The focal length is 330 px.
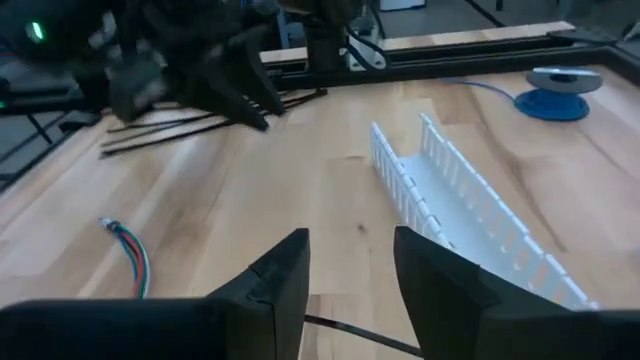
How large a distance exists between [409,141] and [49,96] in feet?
1.920

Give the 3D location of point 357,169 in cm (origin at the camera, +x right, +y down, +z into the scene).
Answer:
(3.6, -1.3, 32.0)

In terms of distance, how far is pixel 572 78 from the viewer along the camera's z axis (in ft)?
1.106

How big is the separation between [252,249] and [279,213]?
0.139 ft

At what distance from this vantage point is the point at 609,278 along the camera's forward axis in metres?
0.207

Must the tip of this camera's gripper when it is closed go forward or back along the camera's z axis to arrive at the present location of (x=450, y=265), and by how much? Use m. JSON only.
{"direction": "back", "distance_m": 0.033}

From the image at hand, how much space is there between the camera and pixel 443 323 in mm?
72

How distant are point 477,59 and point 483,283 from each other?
1.484 feet

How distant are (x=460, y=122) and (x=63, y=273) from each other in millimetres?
406

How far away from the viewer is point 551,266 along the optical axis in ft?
0.554

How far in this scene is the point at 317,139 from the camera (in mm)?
369

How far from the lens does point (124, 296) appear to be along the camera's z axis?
24.0 cm

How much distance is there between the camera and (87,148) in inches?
16.52

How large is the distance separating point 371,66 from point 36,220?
0.426 metres

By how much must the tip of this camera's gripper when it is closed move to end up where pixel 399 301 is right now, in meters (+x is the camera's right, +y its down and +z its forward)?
(0.041, 0.059, 0.103)

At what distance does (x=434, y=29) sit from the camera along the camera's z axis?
275.9cm

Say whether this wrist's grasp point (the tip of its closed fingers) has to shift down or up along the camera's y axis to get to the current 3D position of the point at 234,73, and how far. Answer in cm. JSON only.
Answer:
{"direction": "up", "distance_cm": 12.3}

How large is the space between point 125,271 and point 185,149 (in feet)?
0.559

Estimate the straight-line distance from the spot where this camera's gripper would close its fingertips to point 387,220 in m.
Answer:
0.163

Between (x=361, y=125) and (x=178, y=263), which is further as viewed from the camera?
(x=361, y=125)

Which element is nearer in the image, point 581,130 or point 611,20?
point 581,130

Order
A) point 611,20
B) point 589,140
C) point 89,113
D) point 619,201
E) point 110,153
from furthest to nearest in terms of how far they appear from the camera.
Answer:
point 611,20, point 89,113, point 110,153, point 589,140, point 619,201

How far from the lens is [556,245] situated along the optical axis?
0.753 feet

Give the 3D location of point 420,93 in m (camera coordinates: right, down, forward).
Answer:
(0.130, -0.116, 0.421)

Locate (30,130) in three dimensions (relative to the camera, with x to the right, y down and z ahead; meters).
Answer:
(-0.445, -0.080, 0.493)

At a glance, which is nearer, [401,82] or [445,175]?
[445,175]

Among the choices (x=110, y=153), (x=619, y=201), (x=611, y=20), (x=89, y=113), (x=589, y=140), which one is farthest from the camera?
(x=611, y=20)
